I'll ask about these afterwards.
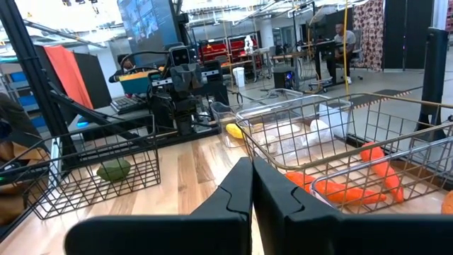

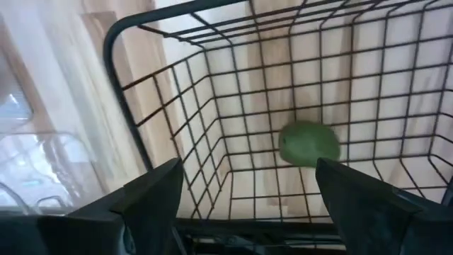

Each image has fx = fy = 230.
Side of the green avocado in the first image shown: left.
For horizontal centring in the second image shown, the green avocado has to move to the left.
